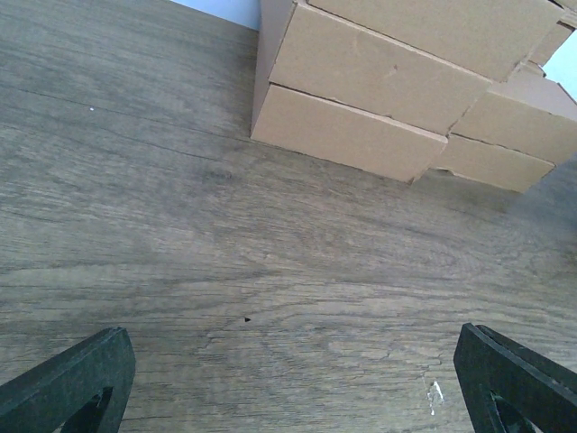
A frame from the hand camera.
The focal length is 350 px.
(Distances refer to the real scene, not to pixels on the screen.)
the spot at 141,403 / the spot at 118,264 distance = 8.2 cm
depth at the spot at 242,266 = 24.6 cm
depth gap the spot at 558,185 vs the spot at 153,371 = 33.2 cm
distance camera to the spot at 141,403 = 17.8 cm
the spot at 47,404 depth from viewpoint = 6.4 cm
the spot at 118,264 or the spot at 224,77 in front = the spot at 118,264
Euclidean the spot at 558,185–the spot at 224,77 = 50.1 cm
